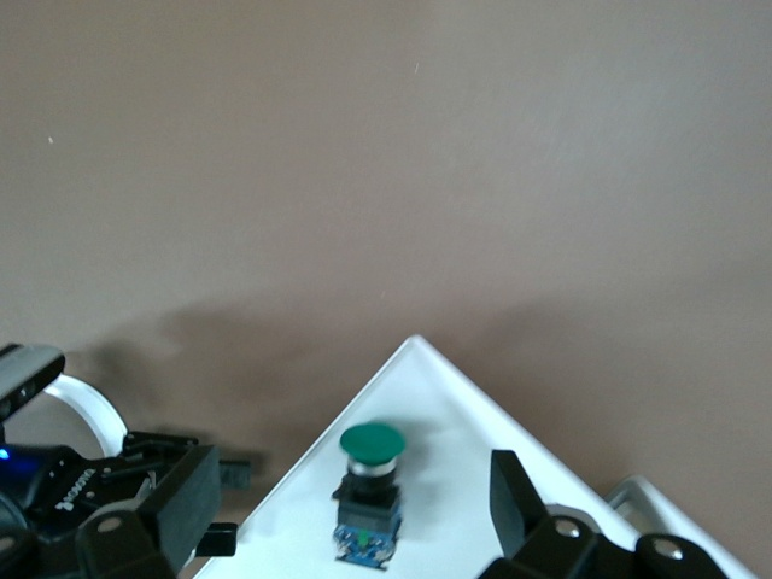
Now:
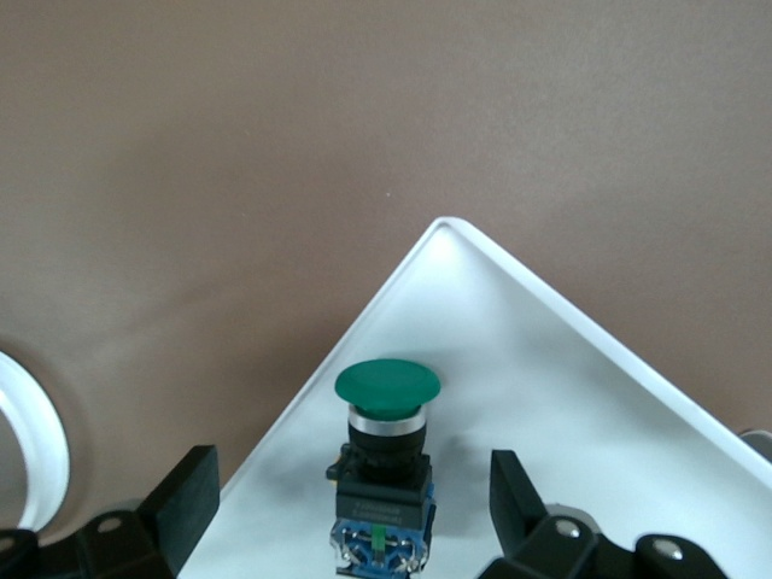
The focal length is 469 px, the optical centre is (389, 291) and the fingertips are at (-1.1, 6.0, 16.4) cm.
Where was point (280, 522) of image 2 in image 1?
[298, 527]
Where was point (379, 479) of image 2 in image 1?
[365, 500]
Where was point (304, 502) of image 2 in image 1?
[315, 514]
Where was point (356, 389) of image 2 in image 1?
[352, 444]
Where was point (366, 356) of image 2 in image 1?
[359, 422]
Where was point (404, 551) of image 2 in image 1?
[379, 547]
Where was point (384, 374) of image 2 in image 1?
[370, 436]
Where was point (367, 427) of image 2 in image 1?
[359, 469]
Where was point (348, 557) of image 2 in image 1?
[343, 550]
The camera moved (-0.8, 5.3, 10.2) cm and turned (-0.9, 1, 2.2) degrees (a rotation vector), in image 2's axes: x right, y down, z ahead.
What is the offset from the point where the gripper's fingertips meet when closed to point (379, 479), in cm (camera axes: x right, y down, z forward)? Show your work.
Same point in image 1: (365, 500)
Lens distortion: small, but there's too little parallax to triangulate reliably
Depth ≈ 17.6 cm
Right of the camera = (x - centre x) * depth / focal length = (379 - 389) * 17.6 / 469 = -0.4 cm
Down from the camera = (y - centre y) * depth / focal length = (479 - 291) * 17.6 / 469 = 7.1 cm
Offset = (right, down, depth) - fingertips = (-0.4, 7.1, 17.6) - (-1.1, 6.0, 16.4) = (0.7, 1.1, 1.2) cm
Between the fingers? maybe
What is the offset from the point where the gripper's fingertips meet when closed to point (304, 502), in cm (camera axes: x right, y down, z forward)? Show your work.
Same point in image 1: (315, 514)
Lens distortion: small, but there's too little parallax to triangulate reliably
Depth ≈ 22.7 cm
Right of the camera = (x - centre x) * depth / focal length = (304 - 389) * 22.7 / 469 = -4.1 cm
Down from the camera = (y - centre y) * depth / focal length = (502 - 291) * 22.7 / 469 = 10.2 cm
Offset = (right, down, depth) - fingertips = (-4.1, 10.2, 22.7) - (-1.1, 6.0, 16.4) = (-3.0, 4.2, 6.3) cm
Between the fingers? no
